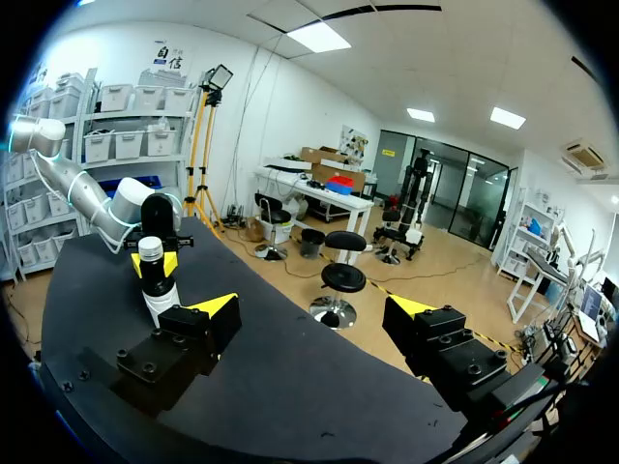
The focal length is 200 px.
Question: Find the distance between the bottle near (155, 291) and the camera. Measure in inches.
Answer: 8.9 in

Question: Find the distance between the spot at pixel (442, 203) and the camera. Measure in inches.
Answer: 165.0 in

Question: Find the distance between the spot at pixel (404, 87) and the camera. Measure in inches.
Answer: 92.1 in

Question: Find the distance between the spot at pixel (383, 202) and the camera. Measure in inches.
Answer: 200.9 in

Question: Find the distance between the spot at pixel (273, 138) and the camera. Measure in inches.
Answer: 103.5 in

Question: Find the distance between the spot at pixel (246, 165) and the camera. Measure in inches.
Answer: 98.5 in

